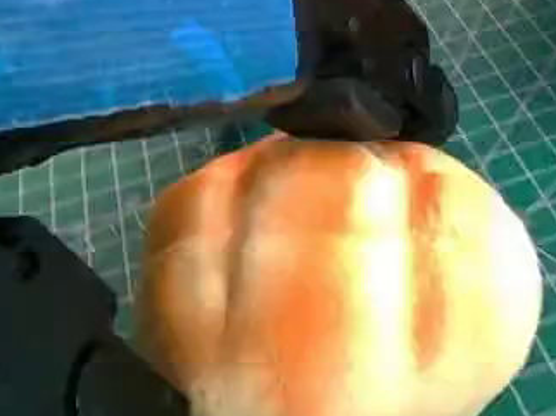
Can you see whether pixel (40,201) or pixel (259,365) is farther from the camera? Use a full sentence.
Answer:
Checking pixel (40,201) against pixel (259,365), the farther from the camera turns out to be pixel (40,201).
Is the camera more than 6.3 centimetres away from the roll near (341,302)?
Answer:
Yes
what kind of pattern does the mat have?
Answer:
it has a grid of thin, pale lines.
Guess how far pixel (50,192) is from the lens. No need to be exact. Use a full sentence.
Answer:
The distance between the camera and pixel (50,192) comes out to 19 centimetres.
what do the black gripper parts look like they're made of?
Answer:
probably black plastic
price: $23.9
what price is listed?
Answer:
the listed price is $23.9.
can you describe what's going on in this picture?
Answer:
a round, golden-orange thing that looks like a bread roll sits on a green mat, with black gripper parts close to it. there's also something bright blue in the top left with a dark edge along it.
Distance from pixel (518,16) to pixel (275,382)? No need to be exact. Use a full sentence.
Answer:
As the crow flies, pixel (275,382) to pixel (518,16) is 15 centimetres.
